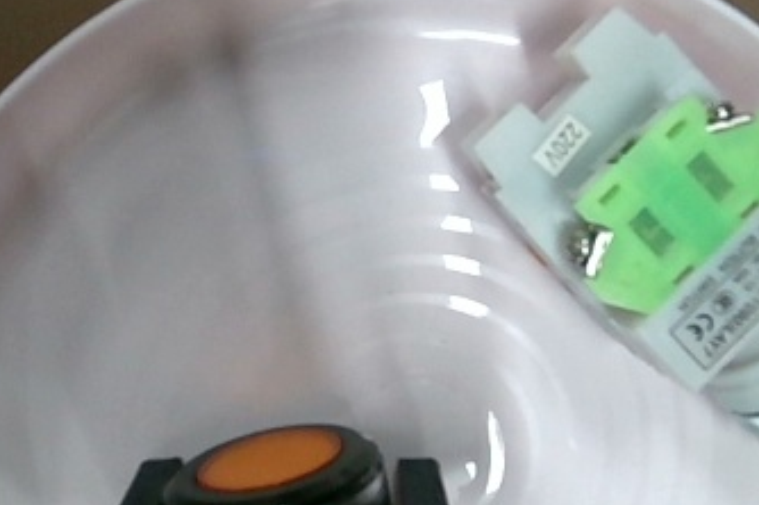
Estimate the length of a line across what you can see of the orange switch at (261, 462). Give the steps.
Actual size ≈ 2.2 cm
Endpoints: (197, 479), (341, 443)
Apparent size = √((341 − 197)² + (479 − 443)²) = 148 px
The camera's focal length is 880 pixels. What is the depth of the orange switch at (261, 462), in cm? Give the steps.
Distance from the camera = focal length × actual size ÷ apparent size = 880 × 2.2 ÷ 148 = 13.1 cm
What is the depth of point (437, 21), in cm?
14.5
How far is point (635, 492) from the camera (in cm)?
16.1
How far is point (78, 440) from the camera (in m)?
0.15
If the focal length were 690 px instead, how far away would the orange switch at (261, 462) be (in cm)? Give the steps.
Distance from the camera = focal length × actual size ÷ apparent size = 690 × 2.2 ÷ 148 = 10.3 cm
